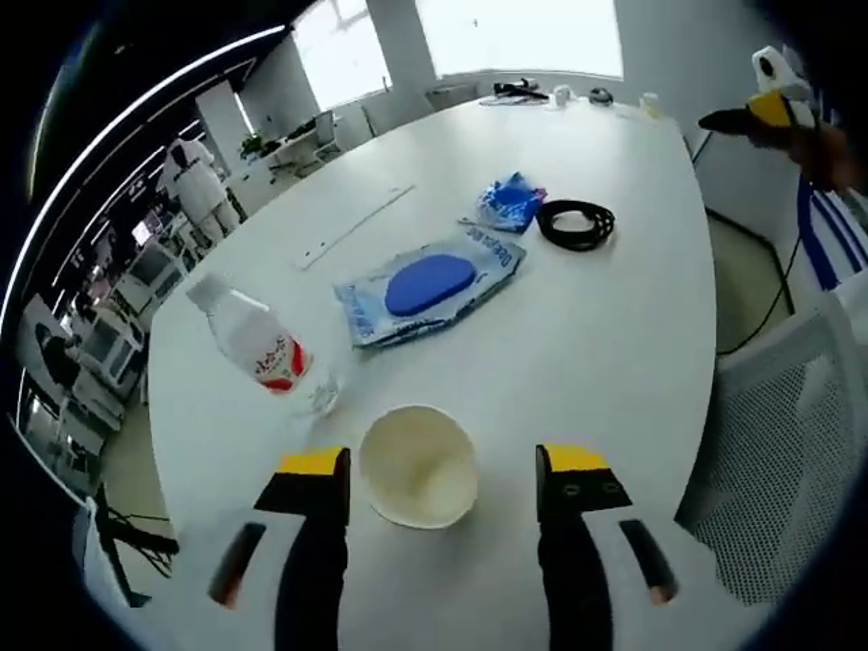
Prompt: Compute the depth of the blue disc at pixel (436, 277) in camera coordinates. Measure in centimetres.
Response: about 33.3 cm

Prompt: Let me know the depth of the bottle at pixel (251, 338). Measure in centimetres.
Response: about 17.0 cm

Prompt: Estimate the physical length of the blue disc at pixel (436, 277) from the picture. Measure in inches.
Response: about 4.3 in

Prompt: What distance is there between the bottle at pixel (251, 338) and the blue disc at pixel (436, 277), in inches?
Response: about 8.5 in

